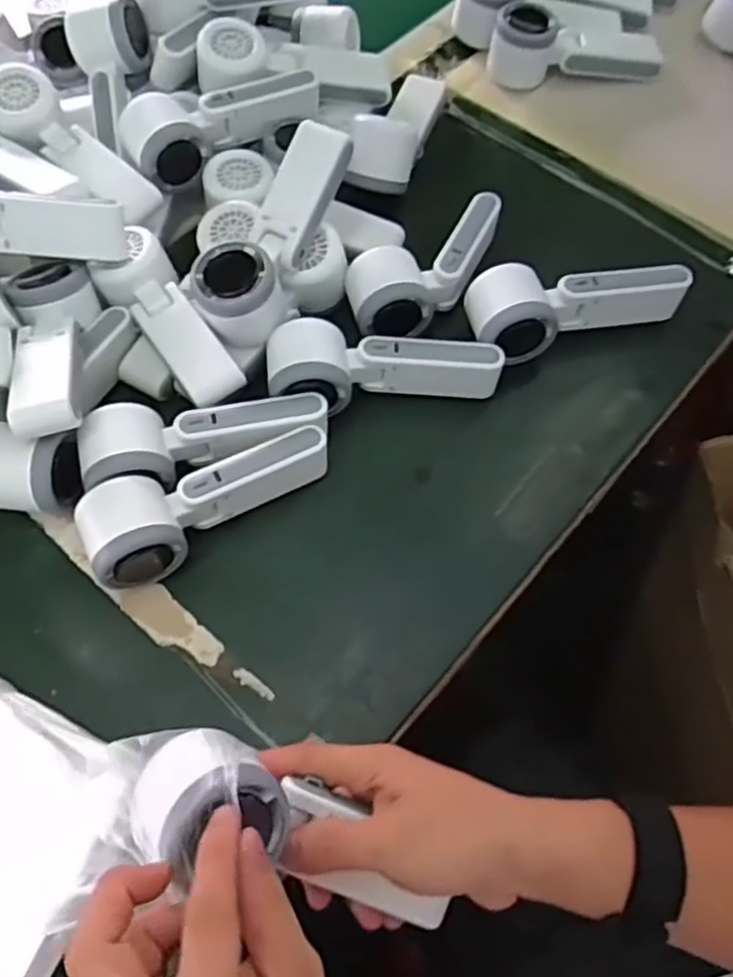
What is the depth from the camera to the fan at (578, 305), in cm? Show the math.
Edges: (472, 331), (688, 267)
True span across the line of sight: about 17.3 cm
Span in the image = sqrt((688 - 472)^2 + (331 - 267)^2) = 225 px
Focal length: about 720 px
Depth = focal length * true span / span in the image = 720 * 17.3 / 225 = 55.4 cm
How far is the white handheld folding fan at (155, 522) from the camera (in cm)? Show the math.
Edges: (80, 538), (327, 469)
True span across the line of sight: about 16.8 cm
Span in the image = sqrt((327 - 80)^2 + (538 - 469)^2) = 256 px
Depth = focal length * true span / span in the image = 720 * 16.8 / 256 = 47.2 cm
